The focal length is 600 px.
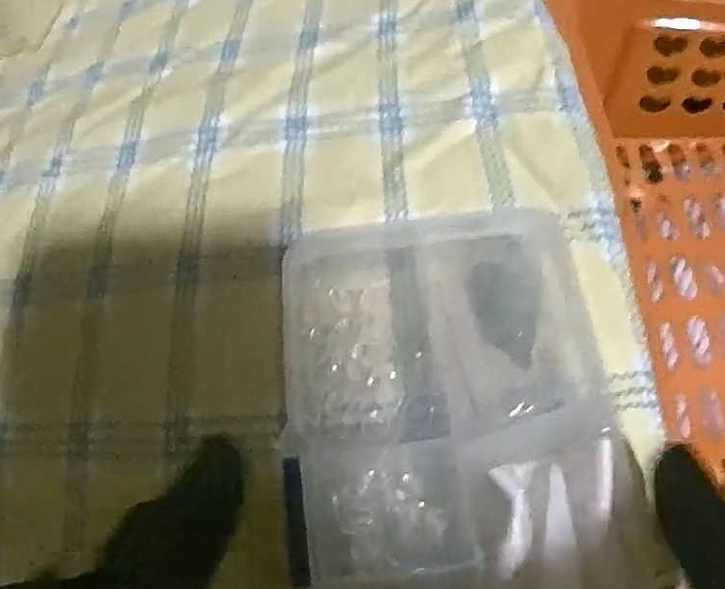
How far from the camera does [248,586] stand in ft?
0.391

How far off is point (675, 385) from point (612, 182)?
0.385ft

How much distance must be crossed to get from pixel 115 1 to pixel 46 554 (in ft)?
0.739

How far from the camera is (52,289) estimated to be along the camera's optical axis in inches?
6.40

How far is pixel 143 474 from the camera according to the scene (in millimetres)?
134

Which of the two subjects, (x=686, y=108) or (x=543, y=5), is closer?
(x=543, y=5)

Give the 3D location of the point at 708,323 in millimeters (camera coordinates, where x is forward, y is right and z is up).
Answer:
(239, 155, -14)

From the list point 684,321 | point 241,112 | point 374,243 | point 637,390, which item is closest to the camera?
point 637,390

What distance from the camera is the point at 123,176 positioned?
0.589ft

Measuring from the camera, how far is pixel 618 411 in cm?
12.7

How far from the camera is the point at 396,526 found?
0.364ft

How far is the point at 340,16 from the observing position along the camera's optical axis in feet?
0.670

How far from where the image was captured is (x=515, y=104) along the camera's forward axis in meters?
0.173

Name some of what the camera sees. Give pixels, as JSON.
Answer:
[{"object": "clear plastic compartment case", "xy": [464, 491]}]

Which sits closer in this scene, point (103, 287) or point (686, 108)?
point (103, 287)

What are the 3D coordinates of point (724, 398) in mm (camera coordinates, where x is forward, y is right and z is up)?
(223, 156, -47)

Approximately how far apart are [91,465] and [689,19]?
29.6cm

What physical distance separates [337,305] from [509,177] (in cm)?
6.0
